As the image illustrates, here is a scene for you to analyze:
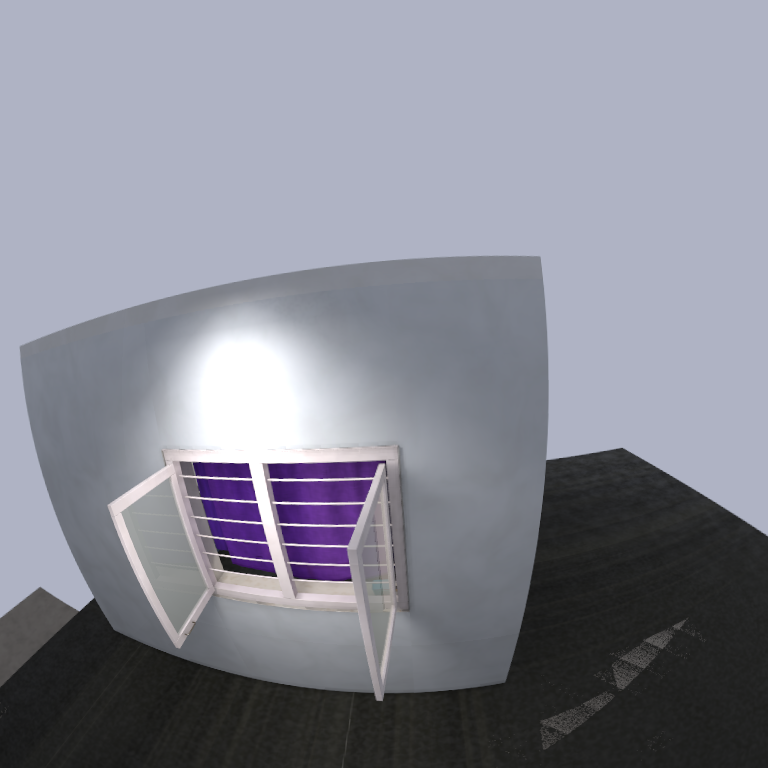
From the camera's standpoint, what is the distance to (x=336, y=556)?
1.69 m

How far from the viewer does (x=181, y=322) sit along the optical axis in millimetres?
1369

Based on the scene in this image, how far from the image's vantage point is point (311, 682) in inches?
66.91

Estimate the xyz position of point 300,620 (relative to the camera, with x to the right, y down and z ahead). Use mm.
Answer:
(-494, 1399, 1586)

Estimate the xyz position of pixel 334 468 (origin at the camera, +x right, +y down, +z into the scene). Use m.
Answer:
(-0.249, 0.426, 1.633)

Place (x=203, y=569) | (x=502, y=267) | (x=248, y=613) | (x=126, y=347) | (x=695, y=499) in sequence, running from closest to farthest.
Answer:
1. (x=502, y=267)
2. (x=126, y=347)
3. (x=203, y=569)
4. (x=248, y=613)
5. (x=695, y=499)

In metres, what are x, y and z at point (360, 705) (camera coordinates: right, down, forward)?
(-0.165, 2.262, 1.567)

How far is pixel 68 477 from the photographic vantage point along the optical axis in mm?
1583

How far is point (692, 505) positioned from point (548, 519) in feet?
7.53

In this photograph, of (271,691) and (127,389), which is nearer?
(127,389)

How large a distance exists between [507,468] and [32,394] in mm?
3234

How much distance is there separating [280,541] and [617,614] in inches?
114.08

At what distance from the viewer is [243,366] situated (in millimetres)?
1381

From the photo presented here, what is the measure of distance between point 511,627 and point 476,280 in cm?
193.6

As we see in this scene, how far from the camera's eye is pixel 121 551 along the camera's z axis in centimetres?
163.1

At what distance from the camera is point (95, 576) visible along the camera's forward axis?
172.8 centimetres

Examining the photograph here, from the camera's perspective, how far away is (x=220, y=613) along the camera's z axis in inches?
64.26

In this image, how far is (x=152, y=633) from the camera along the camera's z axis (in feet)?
5.81

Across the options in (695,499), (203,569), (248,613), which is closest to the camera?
(203,569)

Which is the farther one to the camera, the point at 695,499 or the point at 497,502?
the point at 695,499

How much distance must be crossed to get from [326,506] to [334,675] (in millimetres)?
1380

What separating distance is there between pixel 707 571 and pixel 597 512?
6.017 ft

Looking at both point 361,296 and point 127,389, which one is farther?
point 127,389
